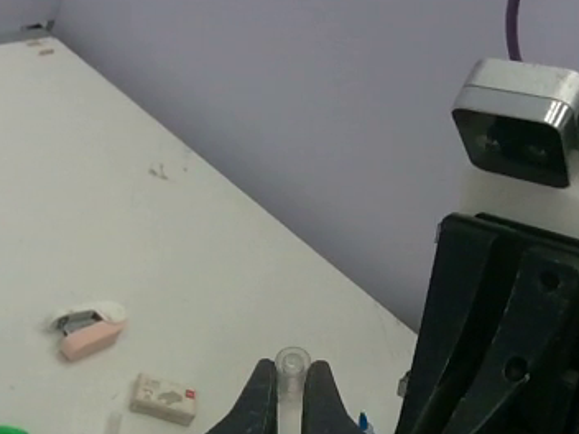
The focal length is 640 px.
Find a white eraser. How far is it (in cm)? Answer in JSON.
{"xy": [162, 398], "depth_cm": 54.8}
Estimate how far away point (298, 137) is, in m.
0.86
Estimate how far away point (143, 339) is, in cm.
60.1
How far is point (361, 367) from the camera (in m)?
0.76
